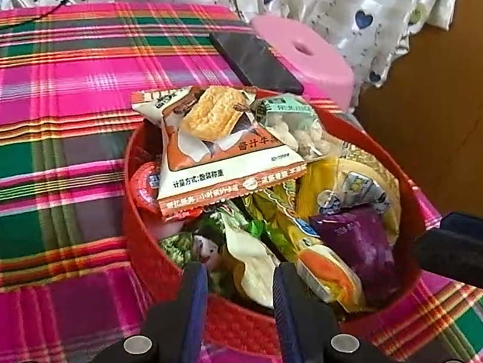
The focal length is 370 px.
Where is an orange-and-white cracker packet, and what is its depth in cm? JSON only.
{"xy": [216, 153], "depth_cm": 20.0}
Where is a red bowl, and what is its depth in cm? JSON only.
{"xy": [233, 326], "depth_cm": 17.4}
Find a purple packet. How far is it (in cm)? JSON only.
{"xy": [356, 234], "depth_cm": 20.3}
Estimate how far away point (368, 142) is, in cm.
30.3
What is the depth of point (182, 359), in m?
0.08
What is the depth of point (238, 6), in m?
0.77
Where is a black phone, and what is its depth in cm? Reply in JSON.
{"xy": [250, 56], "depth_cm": 47.4}
